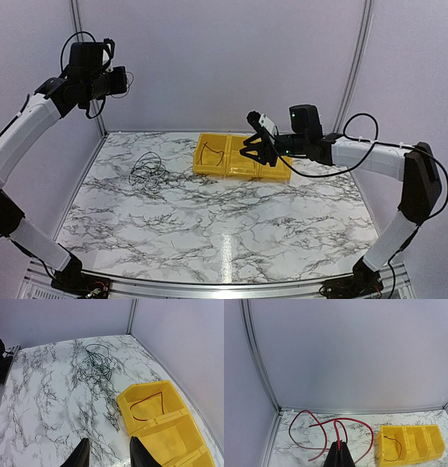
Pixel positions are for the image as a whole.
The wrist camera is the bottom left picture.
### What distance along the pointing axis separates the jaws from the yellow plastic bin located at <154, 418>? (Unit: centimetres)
approximately 13.5 centimetres

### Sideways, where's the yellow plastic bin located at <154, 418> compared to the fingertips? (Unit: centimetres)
right by 10.6 centimetres

